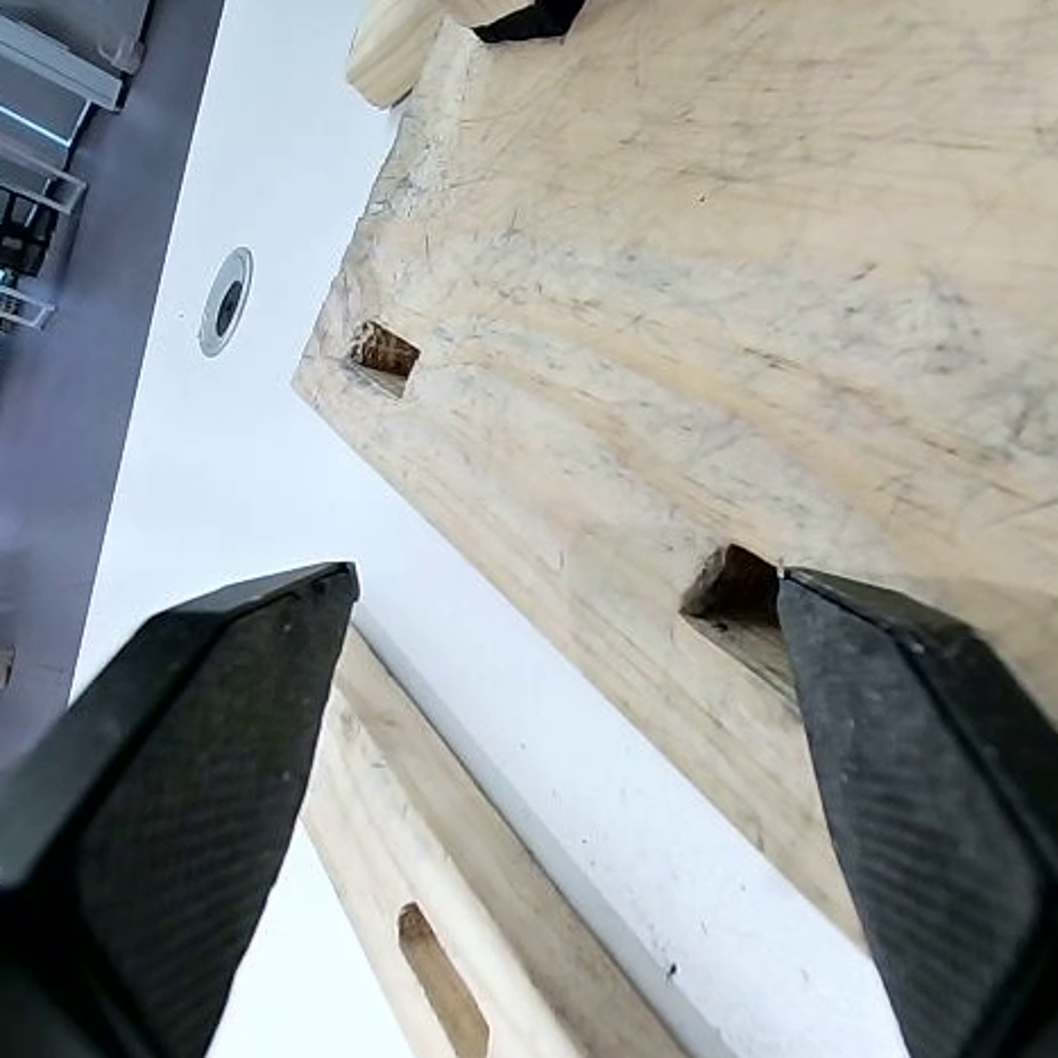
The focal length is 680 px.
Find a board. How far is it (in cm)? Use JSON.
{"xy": [488, 968], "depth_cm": 12.1}
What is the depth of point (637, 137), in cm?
13.0
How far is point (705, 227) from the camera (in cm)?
11.5
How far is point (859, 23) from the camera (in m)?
0.104
